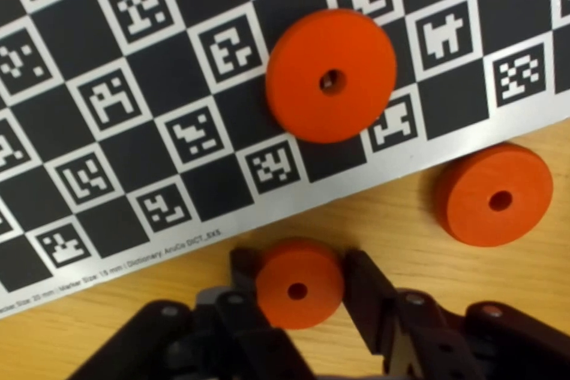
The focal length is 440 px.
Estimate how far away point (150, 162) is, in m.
0.147
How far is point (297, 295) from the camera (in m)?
0.167
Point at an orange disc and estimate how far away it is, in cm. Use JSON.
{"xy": [496, 185], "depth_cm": 14.9}
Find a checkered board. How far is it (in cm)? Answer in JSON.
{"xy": [64, 146], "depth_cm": 14.4}
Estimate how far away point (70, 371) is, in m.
0.194
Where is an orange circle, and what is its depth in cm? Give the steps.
Position in the image: (336, 44)
Endpoints: (266, 76), (395, 76)
Size in the image = 395 − 266 = 129 px
Real size ≈ 3.7 cm
Distance from the camera = focal length × real size ÷ size in the image = 440 × 3.7 ÷ 129 = 12.6 cm
